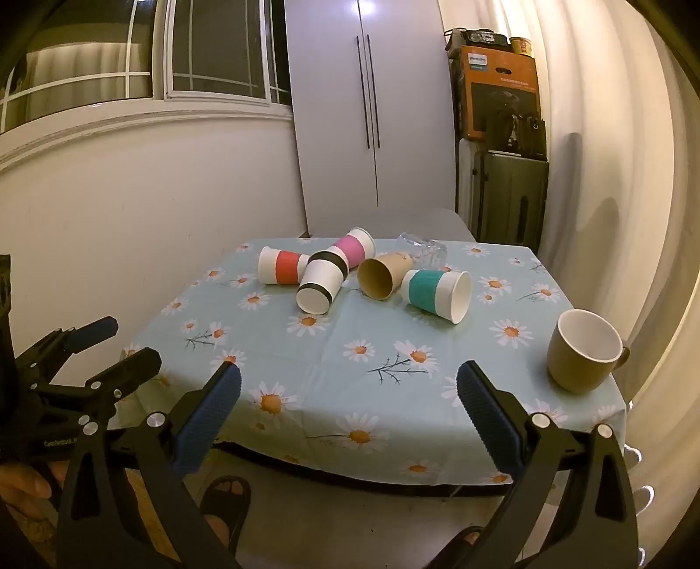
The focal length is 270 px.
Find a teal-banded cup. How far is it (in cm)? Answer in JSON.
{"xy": [441, 293], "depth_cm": 34.0}
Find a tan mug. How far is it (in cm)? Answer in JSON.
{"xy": [572, 364], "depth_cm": 20.0}
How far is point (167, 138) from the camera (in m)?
0.656
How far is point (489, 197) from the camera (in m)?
1.019
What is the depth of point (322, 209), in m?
1.758
